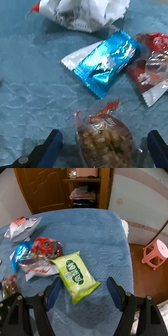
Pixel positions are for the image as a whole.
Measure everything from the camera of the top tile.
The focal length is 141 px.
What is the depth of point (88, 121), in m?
0.10
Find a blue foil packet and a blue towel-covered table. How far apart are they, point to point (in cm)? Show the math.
Blue foil packet: at (106, 64), depth ≈ 12.2 cm
Blue towel-covered table: at (12, 69), depth ≈ 12.2 cm
Gap across the image ≈ 9.6 cm
Depth gap = 12.2 − 12.2 = 0.0 cm
Straight-line distance = √(gap across the image² + depth gap²) = √(9.6² + 0.0²) = 9.6 cm
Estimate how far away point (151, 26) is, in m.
0.18
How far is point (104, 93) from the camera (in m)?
0.13
